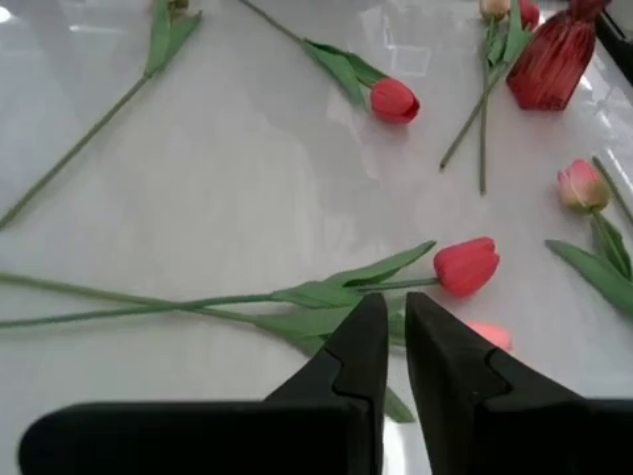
Operator: Left/right offset of the stem at (57, 166) with respect to the end effector, in millimetres? Digits only. Positive means right.
Robot: -242
Operator: Measured only along the gripper's pointing direction, how far away from the fingertips is the pink tulip at (582, 186), in millimetres? Digits only.
Robot: 246
Operator: Given the gripper's current pointing direction, how far ahead of the fingertips is the leaf at (594, 268), in millimetres? Digits only.
Robot: 200
Operator: What lateral correction lines the TCP up with the red tulip at (468, 259), in millimetres? Digits only. Count right as positive.
Robot: 64
Operator: Along the approach direction, how far is the stem at (57, 166) past the fingertips, in millimetres? Digits only.
Robot: 227
Operator: Do I correct left or right to get aligned with the pink tulip at (582, 186)?
Robot: right
